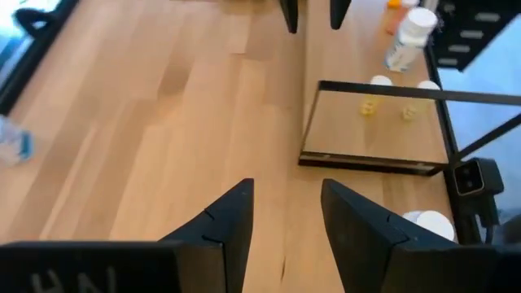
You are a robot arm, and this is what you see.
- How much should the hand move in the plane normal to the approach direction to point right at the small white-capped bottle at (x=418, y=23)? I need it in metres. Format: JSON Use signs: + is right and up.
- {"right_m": 0.202, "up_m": 0.095}
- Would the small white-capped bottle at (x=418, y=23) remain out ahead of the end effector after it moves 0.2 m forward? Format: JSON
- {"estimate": true}
